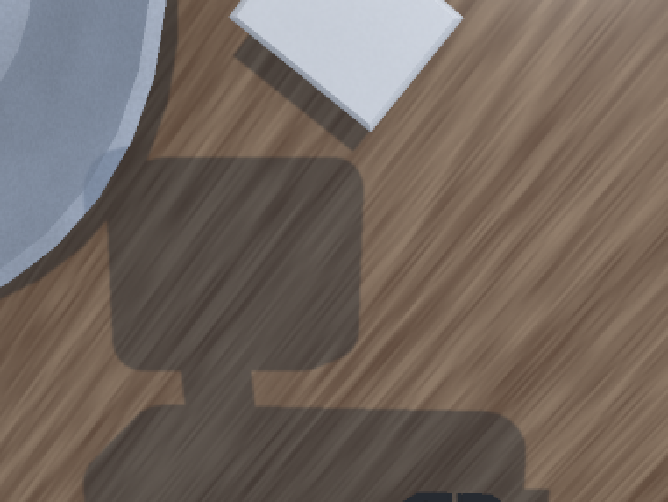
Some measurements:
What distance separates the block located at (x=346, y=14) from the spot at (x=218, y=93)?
4.4 cm
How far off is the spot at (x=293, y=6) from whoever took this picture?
12.2 cm
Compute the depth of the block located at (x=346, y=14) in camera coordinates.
12.1 cm
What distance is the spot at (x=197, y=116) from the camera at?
15.8 cm
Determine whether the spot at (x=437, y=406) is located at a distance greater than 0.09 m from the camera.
Yes
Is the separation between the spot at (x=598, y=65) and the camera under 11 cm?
No
